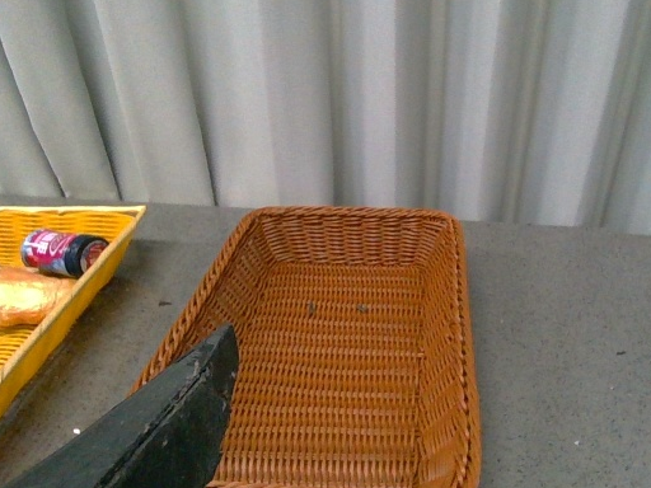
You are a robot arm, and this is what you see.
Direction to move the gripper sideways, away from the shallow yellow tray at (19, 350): right.
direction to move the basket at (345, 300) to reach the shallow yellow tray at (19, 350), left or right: left
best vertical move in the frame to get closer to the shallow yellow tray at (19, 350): down
